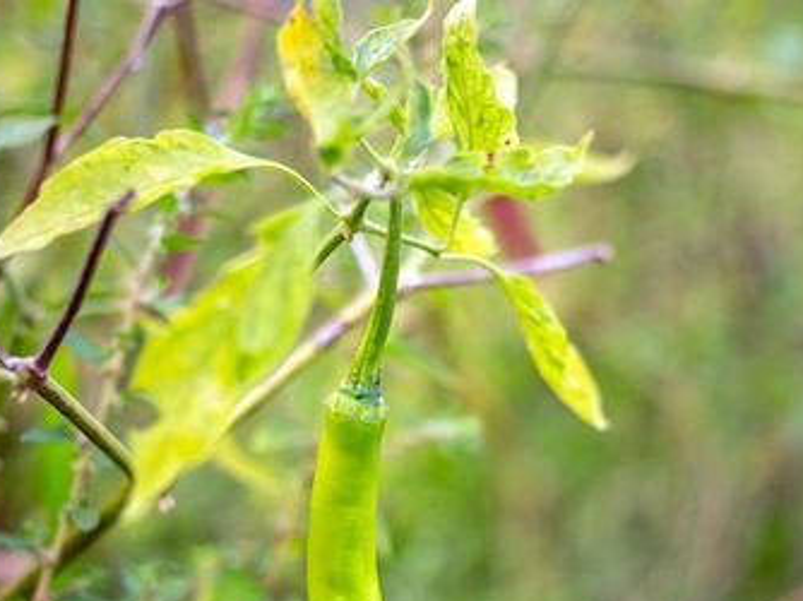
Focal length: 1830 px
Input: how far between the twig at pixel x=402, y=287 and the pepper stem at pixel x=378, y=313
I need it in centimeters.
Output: I'd say 11.0 cm.
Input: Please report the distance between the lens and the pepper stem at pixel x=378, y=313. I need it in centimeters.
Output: Close to 33.9 cm.
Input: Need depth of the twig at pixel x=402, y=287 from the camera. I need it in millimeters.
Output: It's about 448 mm away.
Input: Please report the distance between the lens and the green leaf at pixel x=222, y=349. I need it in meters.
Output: Roughly 0.331 m.
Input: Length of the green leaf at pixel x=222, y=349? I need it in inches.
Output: Approximately 2.6 in.
